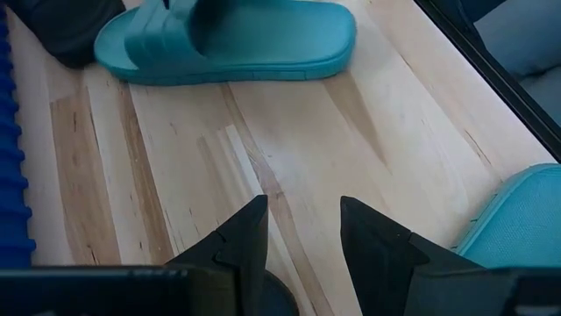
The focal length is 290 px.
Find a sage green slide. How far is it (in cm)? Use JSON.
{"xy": [205, 40], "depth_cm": 27.5}
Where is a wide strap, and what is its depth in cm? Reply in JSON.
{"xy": [160, 48], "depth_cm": 25.8}
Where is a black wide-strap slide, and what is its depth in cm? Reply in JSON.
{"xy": [65, 22], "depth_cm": 30.4}
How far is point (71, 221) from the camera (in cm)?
25.5
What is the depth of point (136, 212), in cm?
25.3
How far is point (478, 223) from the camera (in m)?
0.19
